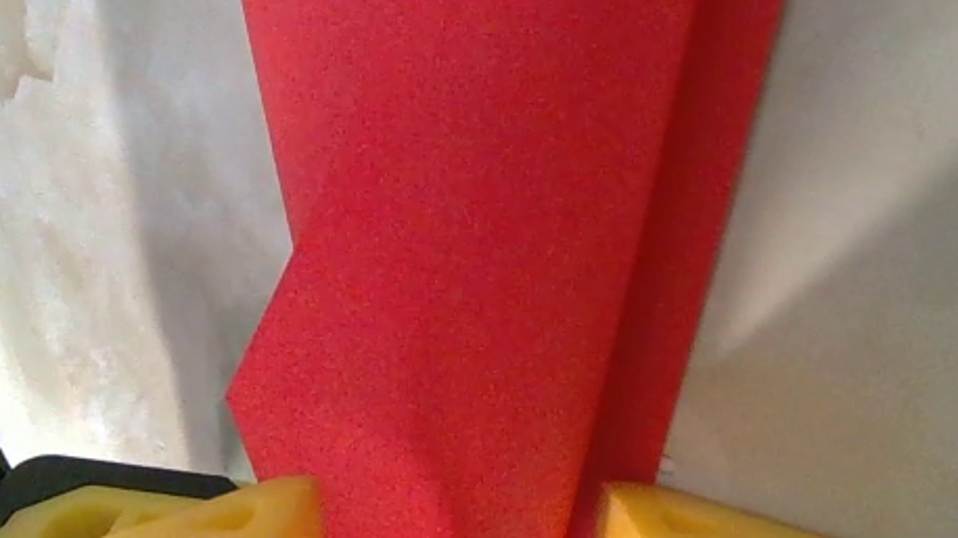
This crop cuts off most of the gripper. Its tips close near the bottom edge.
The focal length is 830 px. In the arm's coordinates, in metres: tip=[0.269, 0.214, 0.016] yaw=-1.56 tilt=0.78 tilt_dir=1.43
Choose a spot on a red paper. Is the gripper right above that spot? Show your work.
Red paper: at (469, 57)
Where the gripper would land: (472, 515)
Offset right in the picture ≈ -0.002 m
Offset up in the picture ≈ 0.052 m
Picture right, in the arm's axes = (cos(yaw), sin(yaw)) = (cos(-1.56), sin(-1.56)) = (0.011, -1.000)
Picture up, in the arm's axes = (-sin(yaw), cos(yaw)) = (1.000, 0.011)
Move = offset right × picture right + offset up × picture up = -0.002 × (0.011, -1.000) + 0.052 × (1.000, 0.011) = (0.052, 0.003) m
New position = tip + move = (0.269, 0.214) + (0.052, 0.003) = (0.321, 0.217) m
Distance to move = √(0.052² + 0.003²) = 0.052 m
Lined up (within 0.02 m)? 0.052 ≥ 0.02, so no
